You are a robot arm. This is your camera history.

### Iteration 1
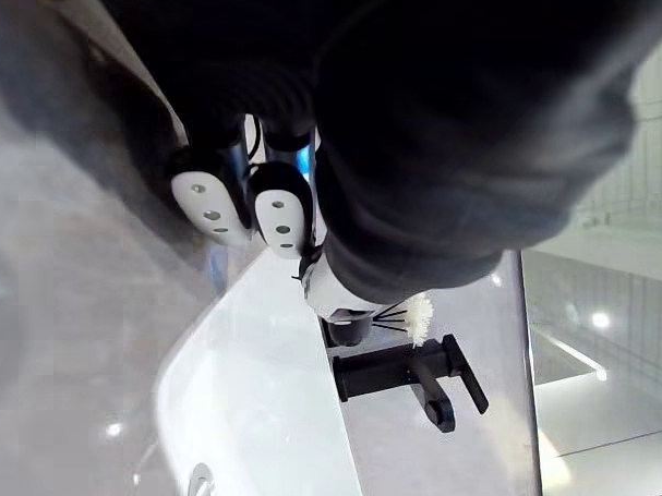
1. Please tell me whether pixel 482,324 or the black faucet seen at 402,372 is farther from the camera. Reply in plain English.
pixel 482,324

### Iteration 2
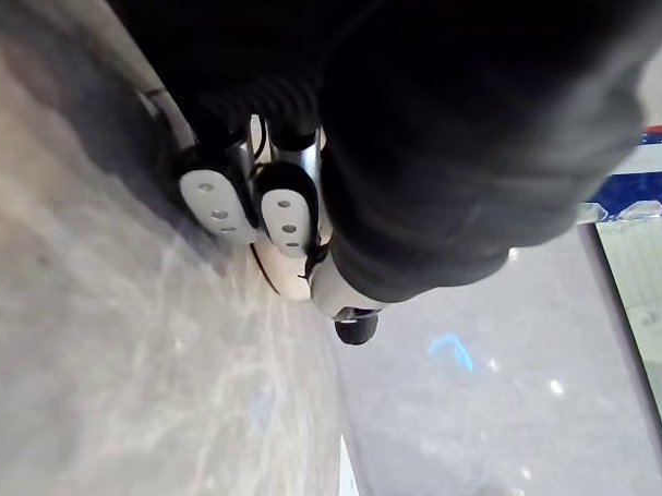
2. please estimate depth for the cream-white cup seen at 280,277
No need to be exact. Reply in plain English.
0.17m.
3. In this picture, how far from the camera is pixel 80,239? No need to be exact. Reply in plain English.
Its depth is about 0.06m.
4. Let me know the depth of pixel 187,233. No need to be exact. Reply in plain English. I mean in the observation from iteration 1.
Roughly 0.15m.
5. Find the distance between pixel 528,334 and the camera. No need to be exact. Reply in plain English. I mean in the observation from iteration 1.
The camera is 0.52m from pixel 528,334.
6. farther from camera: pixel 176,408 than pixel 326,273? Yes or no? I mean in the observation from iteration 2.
No.
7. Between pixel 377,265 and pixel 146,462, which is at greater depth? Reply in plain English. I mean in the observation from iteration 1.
Pixel 146,462 is the farther one.
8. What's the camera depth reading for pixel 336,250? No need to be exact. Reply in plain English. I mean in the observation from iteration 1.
That's 0.09m.
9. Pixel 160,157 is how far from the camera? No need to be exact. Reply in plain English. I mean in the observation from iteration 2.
0.10m from the camera.
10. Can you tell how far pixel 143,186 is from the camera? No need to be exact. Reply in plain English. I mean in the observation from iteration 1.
0.11m, roughly.
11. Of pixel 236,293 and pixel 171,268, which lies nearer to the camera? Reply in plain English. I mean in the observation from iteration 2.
I'd say pixel 171,268.
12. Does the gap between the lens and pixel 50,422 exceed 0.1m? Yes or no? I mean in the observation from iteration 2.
No.
